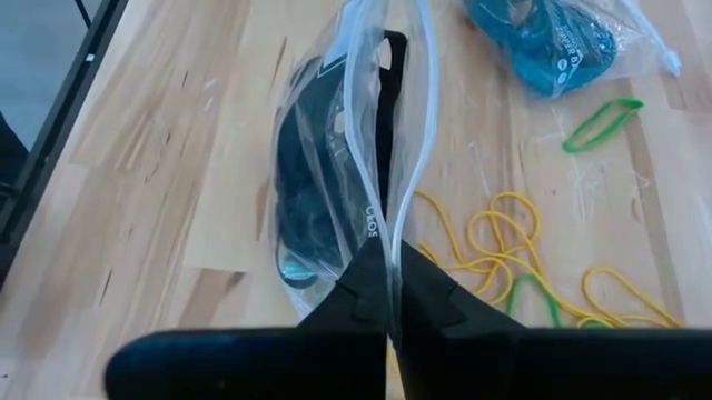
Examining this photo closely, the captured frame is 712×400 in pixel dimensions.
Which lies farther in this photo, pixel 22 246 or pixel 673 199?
pixel 673 199

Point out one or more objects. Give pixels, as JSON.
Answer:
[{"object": "zipper bag", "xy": [356, 132]}]

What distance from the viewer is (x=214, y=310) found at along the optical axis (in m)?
0.210

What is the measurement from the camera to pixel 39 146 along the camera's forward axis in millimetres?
240

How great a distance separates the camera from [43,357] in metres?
0.195

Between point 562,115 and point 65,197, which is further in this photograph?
point 562,115

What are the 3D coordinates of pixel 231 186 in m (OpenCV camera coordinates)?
(-0.082, -0.008, 0.240)

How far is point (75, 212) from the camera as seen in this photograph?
0.225m

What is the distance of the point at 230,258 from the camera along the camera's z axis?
0.222 m

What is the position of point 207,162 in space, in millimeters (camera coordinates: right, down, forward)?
(-100, -24, 244)

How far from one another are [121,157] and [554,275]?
296 mm

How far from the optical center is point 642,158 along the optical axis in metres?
0.272

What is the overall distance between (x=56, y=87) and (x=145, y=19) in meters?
1.173

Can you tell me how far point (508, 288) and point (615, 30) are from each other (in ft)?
0.715

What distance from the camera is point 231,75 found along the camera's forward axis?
273 millimetres

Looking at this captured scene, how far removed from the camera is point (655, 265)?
0.241 metres

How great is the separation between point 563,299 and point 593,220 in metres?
0.063

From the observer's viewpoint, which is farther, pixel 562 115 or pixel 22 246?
pixel 562 115
